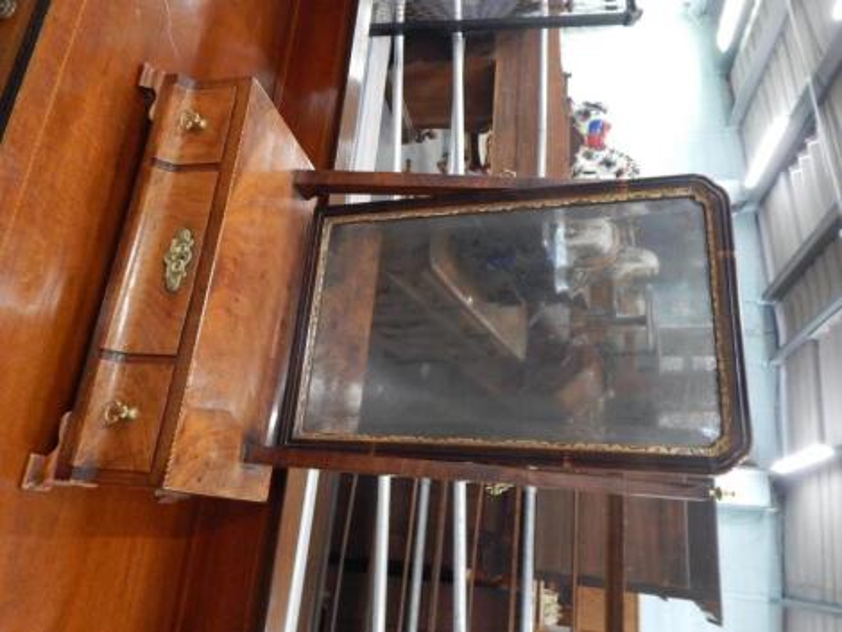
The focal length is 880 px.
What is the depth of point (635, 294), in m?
0.915
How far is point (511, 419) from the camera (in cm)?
88.5
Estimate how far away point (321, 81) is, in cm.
125.1
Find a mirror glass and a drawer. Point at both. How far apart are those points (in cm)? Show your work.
Mirror glass: pixel (515, 328), depth ≈ 95.0 cm
Drawer: pixel (160, 262), depth ≈ 84.1 cm
Difference in the image plane ≈ 35.7 cm
Depth difference = 95.0 - 84.1 = 10.9 cm
Total distance = sqrt(difference in the image plane^2 + depth difference^2) = sqrt(35.7^2 + 10.9^2) = 37.3 cm
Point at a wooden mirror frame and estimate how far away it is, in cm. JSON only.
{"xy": [541, 455], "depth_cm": 84.6}
